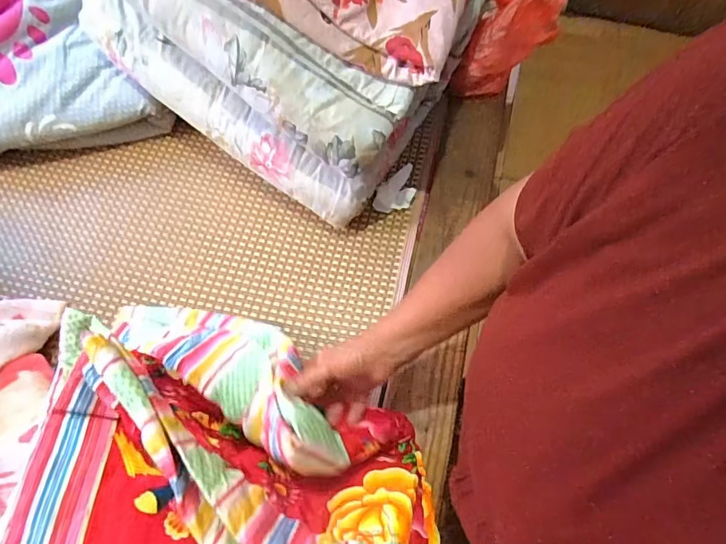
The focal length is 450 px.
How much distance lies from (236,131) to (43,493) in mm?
514

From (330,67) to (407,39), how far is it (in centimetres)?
10.5

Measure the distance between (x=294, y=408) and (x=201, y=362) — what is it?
0.550 ft

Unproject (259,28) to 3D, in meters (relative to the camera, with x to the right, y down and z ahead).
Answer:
(-0.128, -0.304, 0.575)

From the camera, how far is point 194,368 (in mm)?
543

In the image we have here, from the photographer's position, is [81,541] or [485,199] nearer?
[81,541]

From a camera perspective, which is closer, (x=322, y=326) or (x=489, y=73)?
(x=322, y=326)

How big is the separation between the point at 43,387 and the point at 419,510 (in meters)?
0.49

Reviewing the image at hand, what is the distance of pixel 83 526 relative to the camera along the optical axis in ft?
1.45

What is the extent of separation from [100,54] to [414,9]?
1.736 feet

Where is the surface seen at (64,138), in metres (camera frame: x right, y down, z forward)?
(-0.493, -0.219, 0.763)

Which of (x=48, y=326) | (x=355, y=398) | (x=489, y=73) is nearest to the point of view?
(x=355, y=398)

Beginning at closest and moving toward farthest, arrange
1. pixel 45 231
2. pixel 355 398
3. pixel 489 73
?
1. pixel 355 398
2. pixel 45 231
3. pixel 489 73

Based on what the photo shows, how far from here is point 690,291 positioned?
0.19 meters

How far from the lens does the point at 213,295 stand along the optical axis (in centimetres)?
70.5

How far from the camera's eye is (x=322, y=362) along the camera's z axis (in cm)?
48.4

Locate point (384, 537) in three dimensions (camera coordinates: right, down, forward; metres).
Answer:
(0.022, 0.270, 0.445)

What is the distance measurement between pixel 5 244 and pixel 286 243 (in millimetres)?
445

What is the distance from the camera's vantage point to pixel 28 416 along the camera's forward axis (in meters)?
0.55

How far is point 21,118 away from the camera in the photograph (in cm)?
73.7

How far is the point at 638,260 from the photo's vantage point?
21.0 cm

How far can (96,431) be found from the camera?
0.50m
